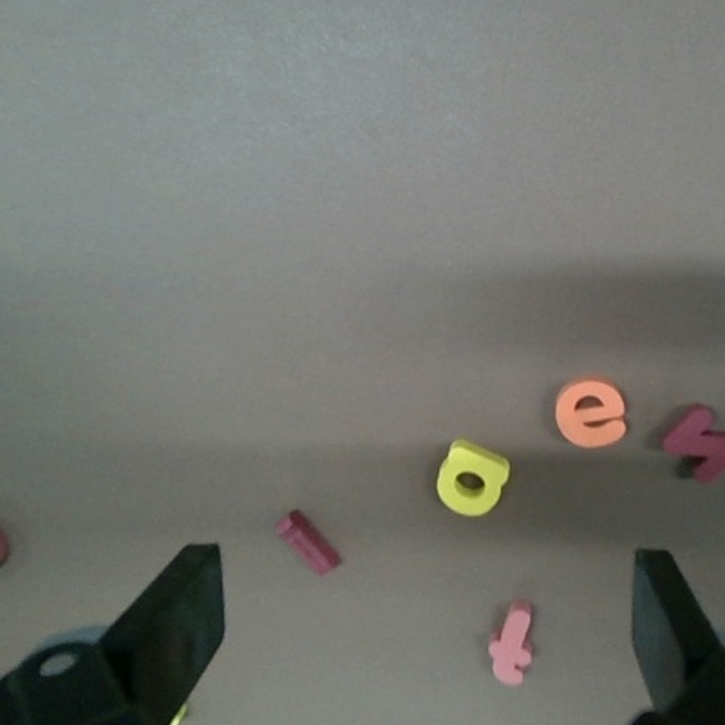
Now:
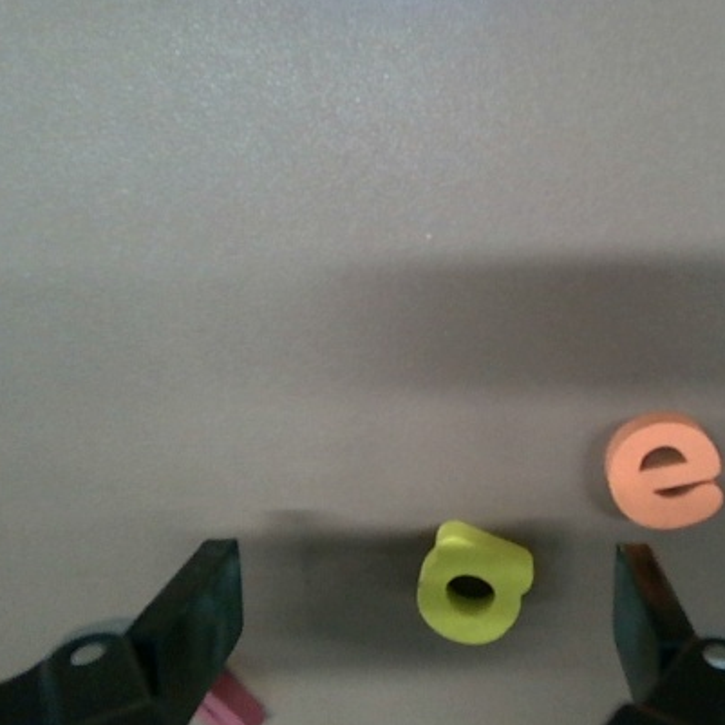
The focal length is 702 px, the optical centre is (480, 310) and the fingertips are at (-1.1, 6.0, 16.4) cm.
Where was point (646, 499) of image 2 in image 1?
[578, 428]
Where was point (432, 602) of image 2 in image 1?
[446, 489]
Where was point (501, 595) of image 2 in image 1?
[489, 485]
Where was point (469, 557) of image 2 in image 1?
[470, 462]
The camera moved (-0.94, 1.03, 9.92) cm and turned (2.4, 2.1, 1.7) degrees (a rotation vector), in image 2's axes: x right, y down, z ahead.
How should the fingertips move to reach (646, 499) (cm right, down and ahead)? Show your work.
Same point in image 1: (578, 428)
Lens distortion: small
Corrected for the turn = (578, 428) rotated by (-2.4, -2.1, -1.7) degrees = (556, 455)
Parallax in x = 556 - 646 = -90 px
Pixels from centre = 556 - 480 = 76 px
Depth = (focal length · move right - pixels from centre · move ahead) / parallax = (702 · (-0.94) - 76 · 9.92) / (-90) = (-659.88 - 753.92) / (-90) = -1413.8 / (-90) = 15.7 cm
Right of the camera = (x - centre x) · depth / focal length = (646 - 480) · 15.7 / 702 = 3.7 cm
Down from the camera = (y - centre y) · depth / focal length = (499 - 310) · 15.7 / 702 = 4.2 cm
From the fingertips = (right, down, depth) - fingertips = (3.7, 4.2, 15.7) - (-1.1, 6.0, 16.4) = (4.8, -1.8, -0.7) cm
If I closed now, would that point be between the fingertips? maybe
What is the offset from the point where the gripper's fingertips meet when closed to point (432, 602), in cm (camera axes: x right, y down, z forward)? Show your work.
Same point in image 1: (446, 489)
Lens distortion: small
Corrected for the turn = (446, 489) rotated by (-2.4, -2.1, -1.7) degrees = (425, 522)
Parallax in y = 522 - 602 = -80 px
Pixels from centre = 522 - 310 = 212 px
Depth = (focal length · move down - pixels from centre · move ahead) / parallax = (702 · 1.03 - 212 · 9.92) / (-80) = (723.06 - 2103.04) / (-80) = -1379.98 / (-80) = 17.2 cm
Right of the camera = (x - centre x) · depth / focal length = (432 - 480) · 17.2 / 702 = -1.2 cm
Down from the camera = (y - centre y) · depth / focal length = (602 - 310) · 17.2 / 702 = 7.2 cm
From the fingertips = (right, down, depth) - fingertips = (-1.2, 7.2, 17.2) - (-1.1, 6.0, 16.4) = (-0.1, 1.2, 0.8) cm
If I closed now, would that point be between the fingertips? maybe
